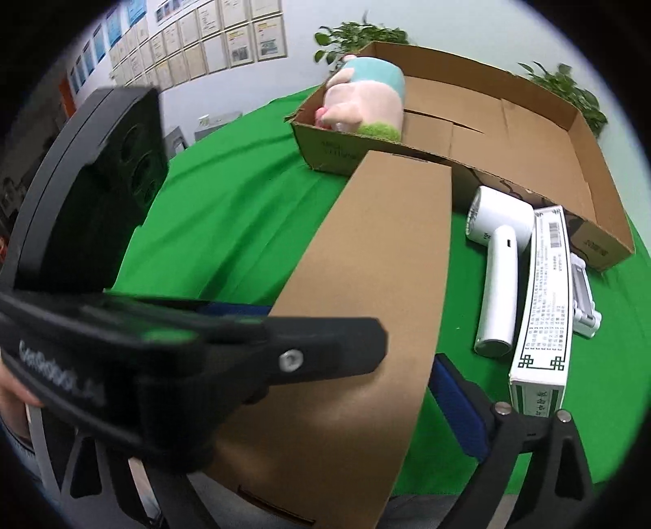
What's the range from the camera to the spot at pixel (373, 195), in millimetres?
Its depth is about 162 mm.
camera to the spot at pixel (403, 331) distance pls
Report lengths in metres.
Somewhere near 0.10 m.
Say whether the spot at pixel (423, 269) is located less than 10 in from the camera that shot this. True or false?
True.
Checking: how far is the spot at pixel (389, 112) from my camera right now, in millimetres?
The spot at pixel (389, 112) sits about 220 mm away.
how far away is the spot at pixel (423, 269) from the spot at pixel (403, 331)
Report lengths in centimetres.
Looks like 4 cm.
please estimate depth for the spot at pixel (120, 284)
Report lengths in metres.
The spot at pixel (120, 284) sits about 0.21 m away.
